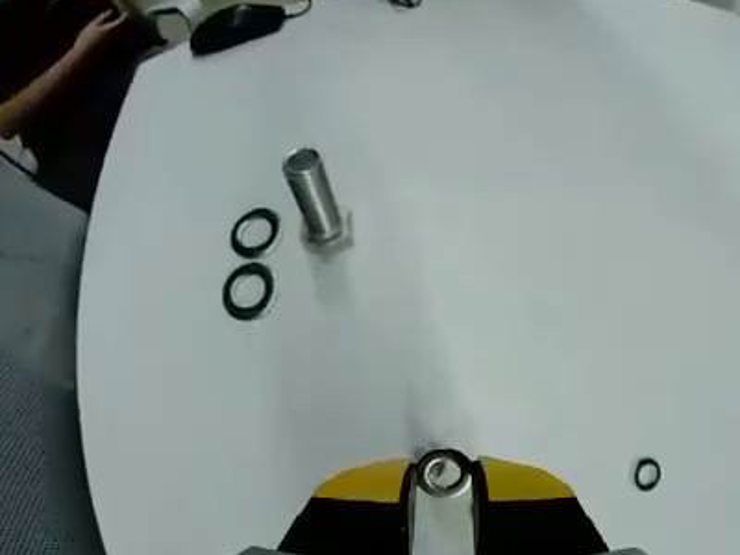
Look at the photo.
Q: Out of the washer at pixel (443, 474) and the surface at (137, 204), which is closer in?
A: washer at pixel (443, 474)
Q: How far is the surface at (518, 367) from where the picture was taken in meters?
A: 0.190
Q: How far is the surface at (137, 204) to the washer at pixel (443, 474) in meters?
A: 0.297
